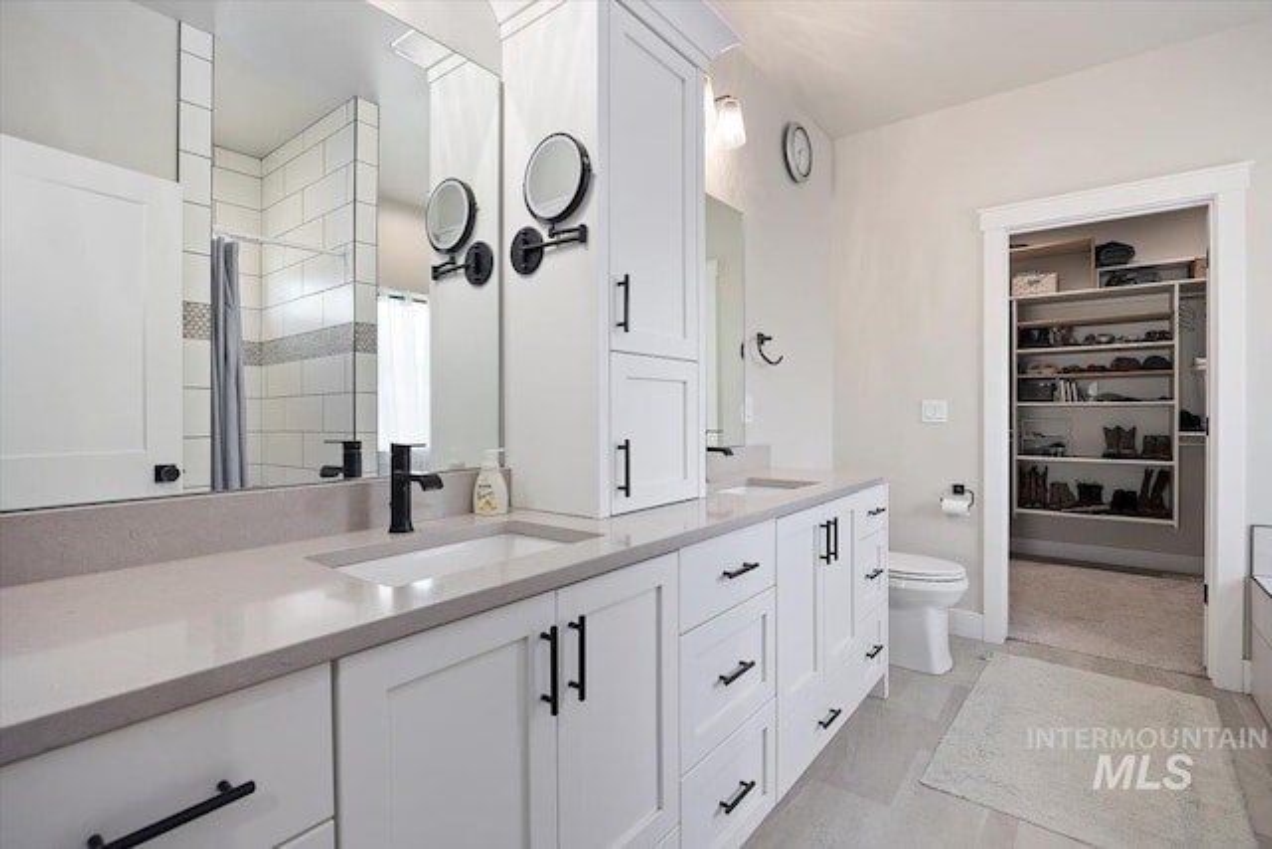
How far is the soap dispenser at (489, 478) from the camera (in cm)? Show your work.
Endpoints: (491, 448), (491, 516)
Real size ≈ 16.9 cm
Size in pixels = 516 − 448 = 68 px
Focal length ≈ 620 px
Distance from the camera = focal length × real size ÷ size in pixels = 620 × 16.9 ÷ 68 = 154.1 cm
